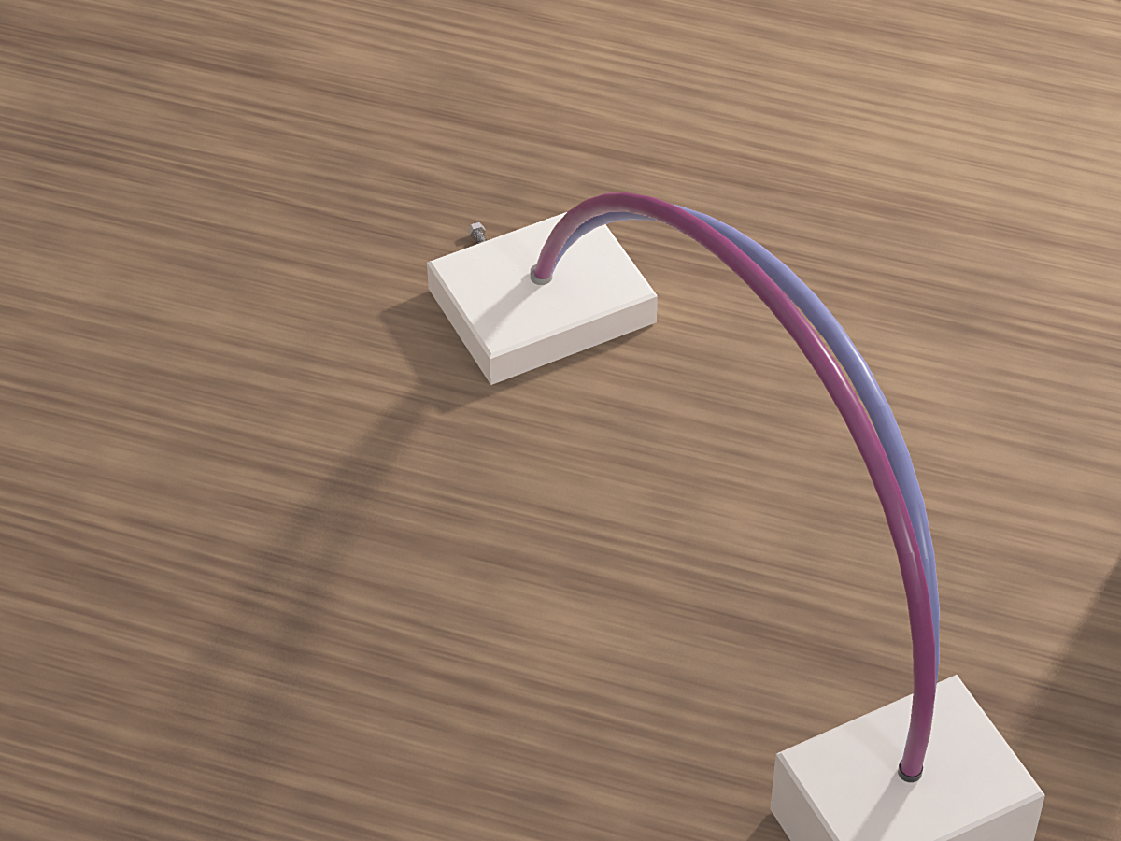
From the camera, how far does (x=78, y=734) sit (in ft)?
4.531

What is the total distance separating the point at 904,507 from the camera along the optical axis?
1196 millimetres

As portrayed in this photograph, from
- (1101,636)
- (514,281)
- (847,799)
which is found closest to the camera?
(847,799)

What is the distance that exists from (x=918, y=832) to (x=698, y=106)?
1.948 feet

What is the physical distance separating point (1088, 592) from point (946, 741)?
0.575 feet

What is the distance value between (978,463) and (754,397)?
0.137 m

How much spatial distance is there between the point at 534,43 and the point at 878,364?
356 millimetres

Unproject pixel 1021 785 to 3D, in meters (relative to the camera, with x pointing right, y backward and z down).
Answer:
(0.229, -1.292, 0.181)

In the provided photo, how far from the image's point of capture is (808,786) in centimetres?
129.2

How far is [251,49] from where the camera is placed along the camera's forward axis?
1737 millimetres

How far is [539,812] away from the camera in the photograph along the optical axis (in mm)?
1348

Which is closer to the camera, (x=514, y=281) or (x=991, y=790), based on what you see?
(x=991, y=790)

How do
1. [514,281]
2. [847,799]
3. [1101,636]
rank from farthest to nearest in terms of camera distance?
[514,281] → [1101,636] → [847,799]

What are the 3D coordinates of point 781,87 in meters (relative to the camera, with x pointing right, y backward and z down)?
(0.145, -1.709, -0.219)

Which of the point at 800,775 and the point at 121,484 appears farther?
the point at 121,484

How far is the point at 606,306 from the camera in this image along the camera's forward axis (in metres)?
1.544

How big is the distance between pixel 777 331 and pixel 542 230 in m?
0.156

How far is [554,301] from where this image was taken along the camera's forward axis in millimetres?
1548

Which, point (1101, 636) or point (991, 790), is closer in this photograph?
point (991, 790)

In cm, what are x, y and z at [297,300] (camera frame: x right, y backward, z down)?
(-16.1, -158.6, -7.3)

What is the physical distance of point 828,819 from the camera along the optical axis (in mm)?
1280

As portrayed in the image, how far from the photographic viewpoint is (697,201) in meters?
1.640

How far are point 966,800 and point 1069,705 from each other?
5.15 inches
